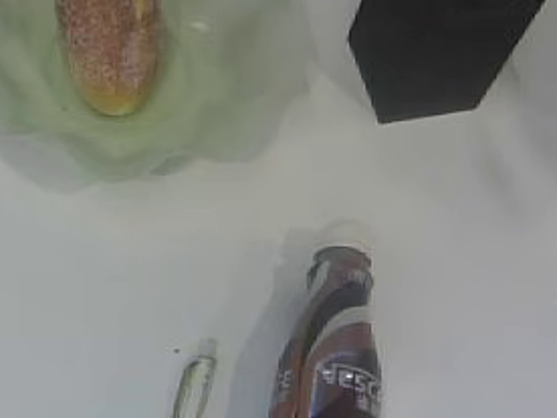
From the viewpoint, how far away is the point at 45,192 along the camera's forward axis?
1.901ft

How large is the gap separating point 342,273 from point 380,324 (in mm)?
54

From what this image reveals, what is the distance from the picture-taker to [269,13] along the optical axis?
0.62m

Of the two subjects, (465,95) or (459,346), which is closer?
(459,346)

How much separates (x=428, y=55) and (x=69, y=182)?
224 mm

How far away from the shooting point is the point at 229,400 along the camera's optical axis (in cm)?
53.9

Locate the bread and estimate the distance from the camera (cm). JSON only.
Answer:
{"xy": [107, 1], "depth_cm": 57.4}

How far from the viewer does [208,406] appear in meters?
0.54

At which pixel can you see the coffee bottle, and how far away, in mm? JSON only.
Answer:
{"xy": [331, 396], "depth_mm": 490}

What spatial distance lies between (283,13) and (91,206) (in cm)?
16.6

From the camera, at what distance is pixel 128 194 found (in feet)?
1.93

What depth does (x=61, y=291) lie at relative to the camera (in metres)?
0.55

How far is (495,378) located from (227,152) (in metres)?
0.21

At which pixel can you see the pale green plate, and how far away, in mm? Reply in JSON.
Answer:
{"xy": [7, 45], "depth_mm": 609}

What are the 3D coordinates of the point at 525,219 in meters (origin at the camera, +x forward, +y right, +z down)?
(0.634, 0.156, 0.007)

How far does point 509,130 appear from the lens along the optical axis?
0.67m

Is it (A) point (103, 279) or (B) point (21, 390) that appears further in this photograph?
(A) point (103, 279)

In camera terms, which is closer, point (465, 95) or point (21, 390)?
point (21, 390)

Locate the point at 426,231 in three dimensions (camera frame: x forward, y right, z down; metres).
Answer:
(0.616, 0.092, 0.014)

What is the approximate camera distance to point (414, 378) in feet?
1.86
